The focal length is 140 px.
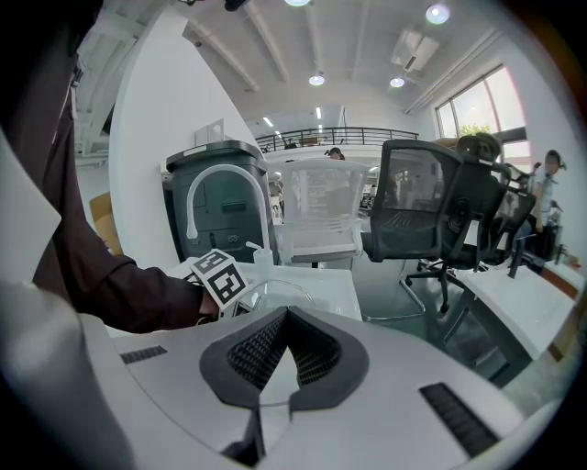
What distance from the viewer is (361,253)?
80.1cm

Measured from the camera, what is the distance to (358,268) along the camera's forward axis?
1.296 meters

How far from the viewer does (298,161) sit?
0.572 metres

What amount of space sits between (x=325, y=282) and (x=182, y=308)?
36.7cm

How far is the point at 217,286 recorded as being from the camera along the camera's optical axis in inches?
7.82

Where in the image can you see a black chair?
[432,211]

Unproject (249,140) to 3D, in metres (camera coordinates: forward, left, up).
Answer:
(2.607, 0.883, 2.155)

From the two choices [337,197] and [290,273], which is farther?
[337,197]

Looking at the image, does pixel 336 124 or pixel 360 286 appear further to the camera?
pixel 336 124

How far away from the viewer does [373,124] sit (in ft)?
13.239

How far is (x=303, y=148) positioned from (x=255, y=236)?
5491 mm

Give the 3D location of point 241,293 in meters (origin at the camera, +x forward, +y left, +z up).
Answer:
(0.228, 0.084, -0.096)

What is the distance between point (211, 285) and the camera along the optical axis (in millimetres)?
191

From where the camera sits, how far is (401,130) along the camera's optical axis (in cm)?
374.5

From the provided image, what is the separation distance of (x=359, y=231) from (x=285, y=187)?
0.535 meters

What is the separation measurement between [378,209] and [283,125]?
19.003ft

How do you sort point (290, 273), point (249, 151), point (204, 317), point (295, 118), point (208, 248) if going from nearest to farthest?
point (204, 317), point (290, 273), point (249, 151), point (208, 248), point (295, 118)

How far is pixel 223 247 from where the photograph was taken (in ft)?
2.355
